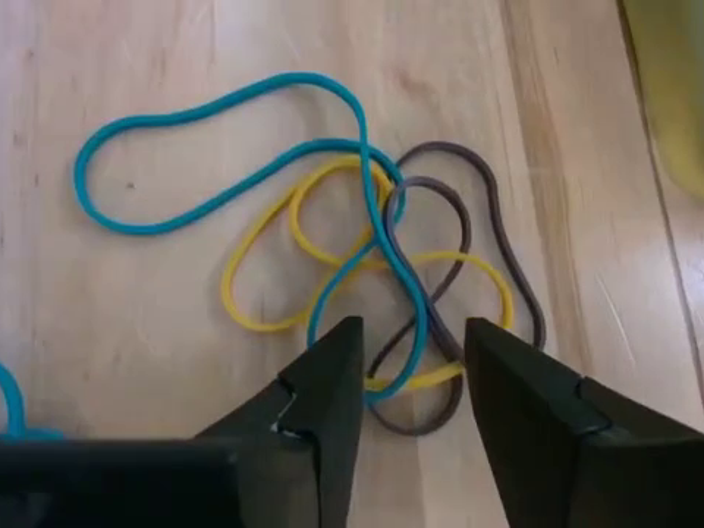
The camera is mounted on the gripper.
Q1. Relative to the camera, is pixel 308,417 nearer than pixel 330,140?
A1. yes

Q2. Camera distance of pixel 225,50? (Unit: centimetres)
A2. approximately 13.3cm

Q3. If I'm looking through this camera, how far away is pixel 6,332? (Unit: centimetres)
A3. approximately 11.3cm

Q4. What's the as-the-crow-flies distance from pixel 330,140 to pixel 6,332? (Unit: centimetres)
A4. approximately 9.0cm

